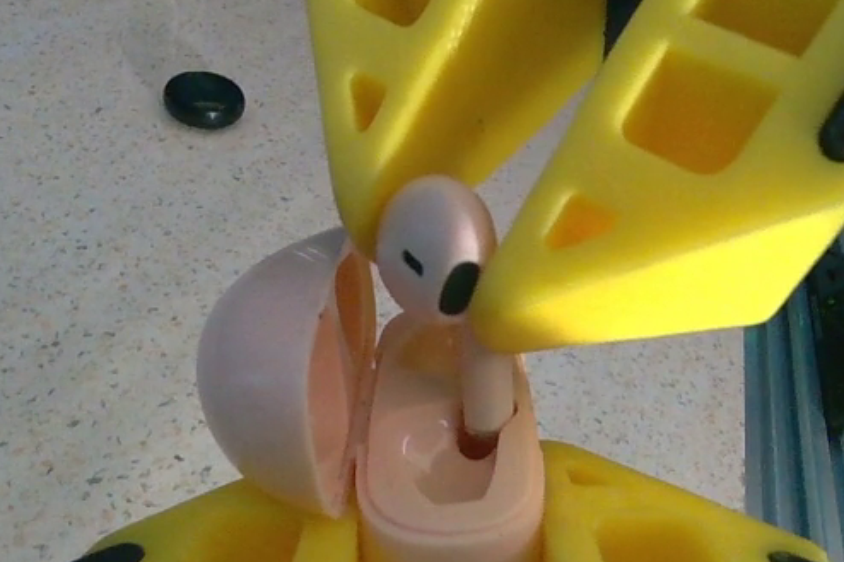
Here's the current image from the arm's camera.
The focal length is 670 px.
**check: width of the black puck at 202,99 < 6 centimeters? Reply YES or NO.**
YES

